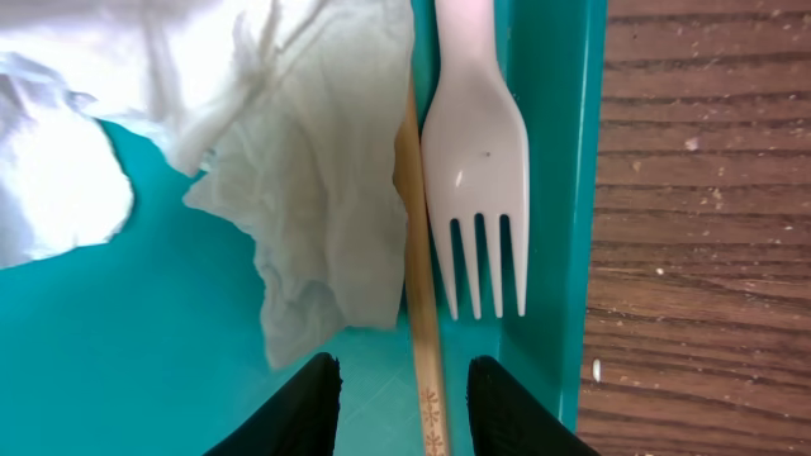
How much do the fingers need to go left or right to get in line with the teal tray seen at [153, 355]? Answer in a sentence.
It comes to 2.7 in to the left.
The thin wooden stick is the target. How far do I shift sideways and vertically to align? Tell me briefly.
0.2 in to the right and 0.4 in up.
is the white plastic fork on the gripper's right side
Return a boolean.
true
